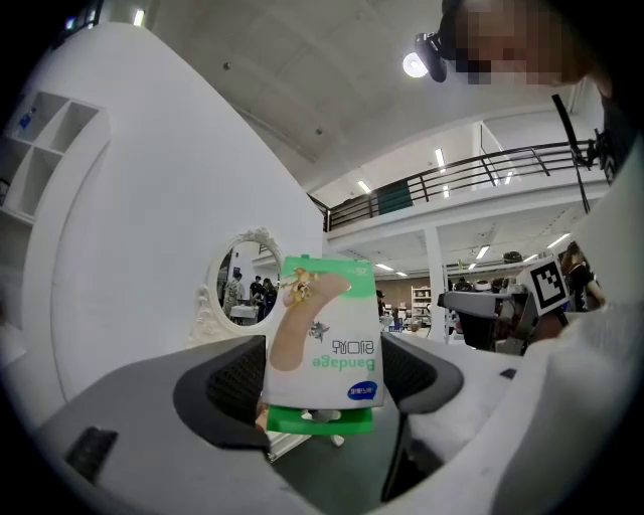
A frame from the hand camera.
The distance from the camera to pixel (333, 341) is 0.097 meters.
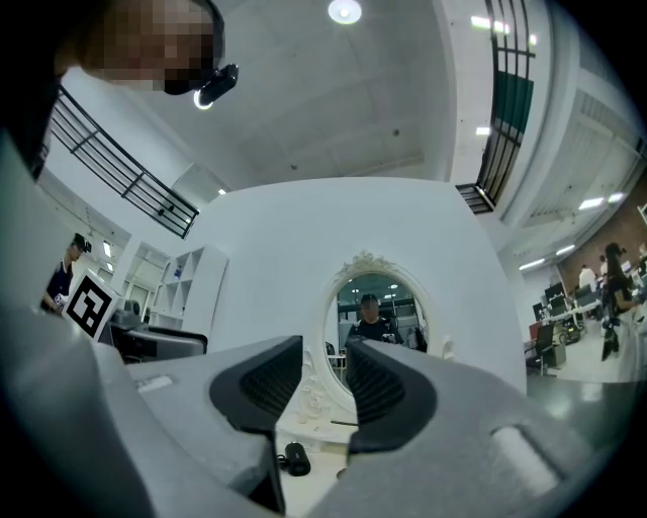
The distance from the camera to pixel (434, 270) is 0.608 meters.
